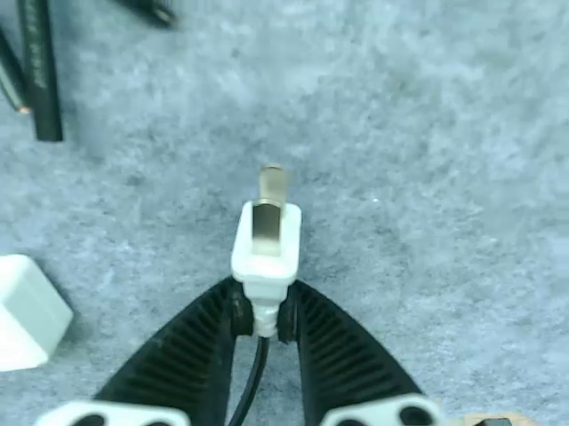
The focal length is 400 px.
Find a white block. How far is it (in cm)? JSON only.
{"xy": [27, 311], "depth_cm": 10.9}
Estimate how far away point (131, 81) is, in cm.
8.8
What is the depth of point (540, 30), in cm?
8.9
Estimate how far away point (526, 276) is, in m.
0.135
